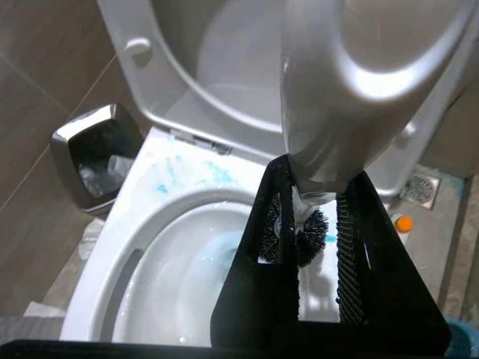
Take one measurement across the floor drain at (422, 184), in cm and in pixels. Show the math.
Actual span ≈ 9.8 cm
Opposite edges: (416, 204), (426, 174)
Span in the image = √((426 − 416)² + (204 − 174)²) = 32 px
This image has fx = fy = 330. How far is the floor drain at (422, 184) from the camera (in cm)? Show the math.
Depth = focal length × actual span ÷ span in the image = 330 × 9.8 ÷ 32 = 101.1 cm
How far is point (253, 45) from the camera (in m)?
0.36
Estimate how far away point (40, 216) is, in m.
0.77
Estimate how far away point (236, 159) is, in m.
0.53
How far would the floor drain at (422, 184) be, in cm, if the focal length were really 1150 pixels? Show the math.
Depth = focal length × actual span ÷ span in the image = 1150 × 9.8 ÷ 32 = 352.2 cm
